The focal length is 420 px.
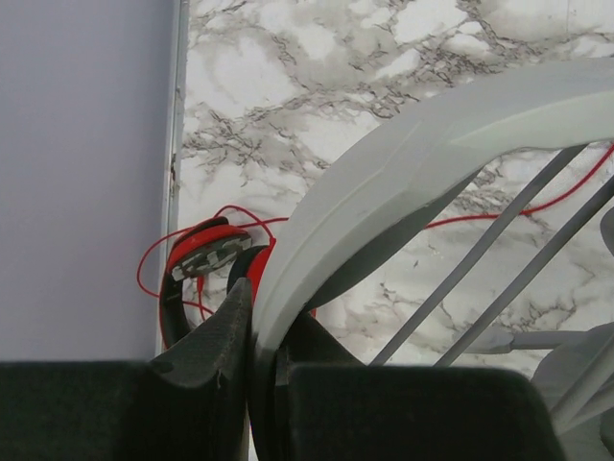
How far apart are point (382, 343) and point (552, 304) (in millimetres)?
141

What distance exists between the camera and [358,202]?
0.09 metres

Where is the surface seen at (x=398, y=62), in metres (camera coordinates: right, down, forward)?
(0.080, -0.148, 0.371)

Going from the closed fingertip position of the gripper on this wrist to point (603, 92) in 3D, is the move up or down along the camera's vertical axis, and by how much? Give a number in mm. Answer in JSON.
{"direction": "up", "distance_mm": 45}

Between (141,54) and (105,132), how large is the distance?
0.11 m

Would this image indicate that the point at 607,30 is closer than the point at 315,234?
No

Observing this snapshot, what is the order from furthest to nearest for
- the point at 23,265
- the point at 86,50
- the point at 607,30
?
the point at 86,50 > the point at 23,265 > the point at 607,30

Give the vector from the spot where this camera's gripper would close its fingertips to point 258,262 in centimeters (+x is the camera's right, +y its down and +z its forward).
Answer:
(-2.7, 0.7, 20.1)

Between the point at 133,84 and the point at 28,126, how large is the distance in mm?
138

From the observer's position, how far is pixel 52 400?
0.03 meters

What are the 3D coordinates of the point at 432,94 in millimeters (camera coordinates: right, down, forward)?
(106, -116, 358)

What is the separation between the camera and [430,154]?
81 mm

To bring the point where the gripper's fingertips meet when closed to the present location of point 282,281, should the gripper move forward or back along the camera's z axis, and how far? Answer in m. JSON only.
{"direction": "back", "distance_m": 0.058}

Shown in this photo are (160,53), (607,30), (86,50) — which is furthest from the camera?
(160,53)

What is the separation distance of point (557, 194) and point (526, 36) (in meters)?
0.13

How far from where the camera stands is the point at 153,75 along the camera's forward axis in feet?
1.64

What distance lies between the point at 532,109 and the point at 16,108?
430 millimetres

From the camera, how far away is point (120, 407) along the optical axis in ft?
0.10

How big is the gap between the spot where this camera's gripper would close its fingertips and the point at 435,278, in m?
0.25

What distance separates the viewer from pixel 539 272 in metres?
0.33

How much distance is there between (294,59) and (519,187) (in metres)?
0.24

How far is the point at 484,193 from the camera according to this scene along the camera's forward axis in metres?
0.34

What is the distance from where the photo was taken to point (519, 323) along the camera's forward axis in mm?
335

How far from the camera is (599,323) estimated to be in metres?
0.31

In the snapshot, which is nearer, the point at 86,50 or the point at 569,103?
the point at 569,103

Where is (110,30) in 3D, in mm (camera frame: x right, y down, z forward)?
(-215, -219, 444)

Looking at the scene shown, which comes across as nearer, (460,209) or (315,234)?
(315,234)
